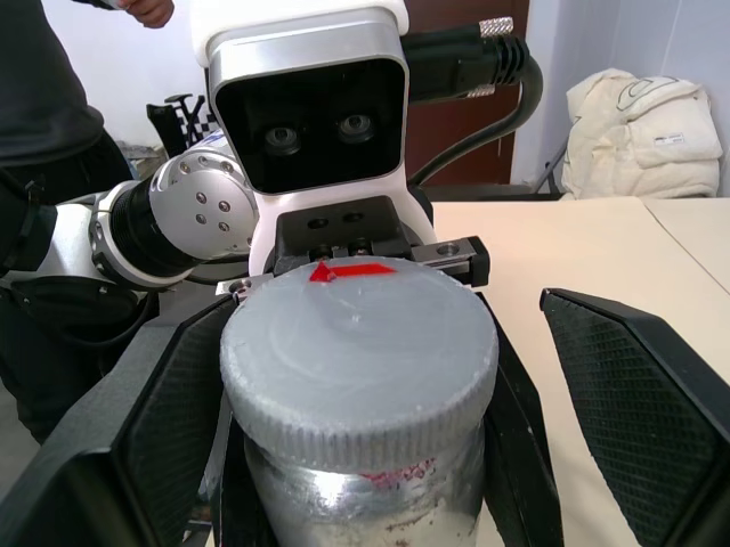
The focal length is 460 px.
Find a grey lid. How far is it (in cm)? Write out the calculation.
Pixel: (356, 375)
Opposite edges: (221, 364), (496, 364)
Size in the image = 496 - 221 = 275 px
Actual size ~ 4.3 cm
Distance = focal length * actual size / size in the image = 460 * 4.3 / 275 = 7.2 cm
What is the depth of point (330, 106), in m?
0.097
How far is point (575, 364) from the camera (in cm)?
8.5
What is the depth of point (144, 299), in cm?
30.8
